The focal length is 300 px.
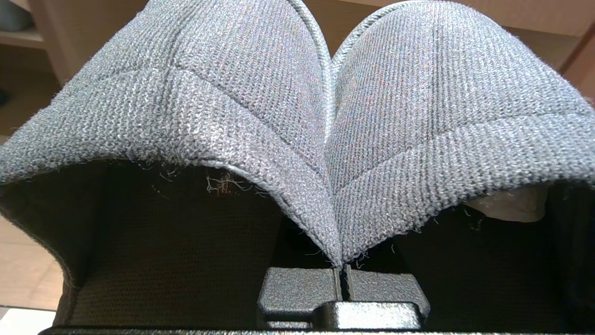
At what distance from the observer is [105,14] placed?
75.9 centimetres

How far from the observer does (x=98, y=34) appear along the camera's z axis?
0.755m
